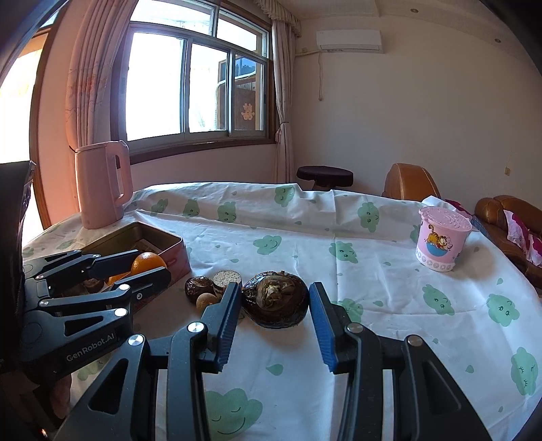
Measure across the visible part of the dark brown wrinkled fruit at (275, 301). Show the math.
Real span ≈ 3.4 cm
Edges: (275, 271), (275, 328)
Span in pixels = 328 − 271 = 57 px
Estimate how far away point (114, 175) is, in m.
0.405
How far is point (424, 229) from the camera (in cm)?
27.4
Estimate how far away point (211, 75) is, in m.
1.386
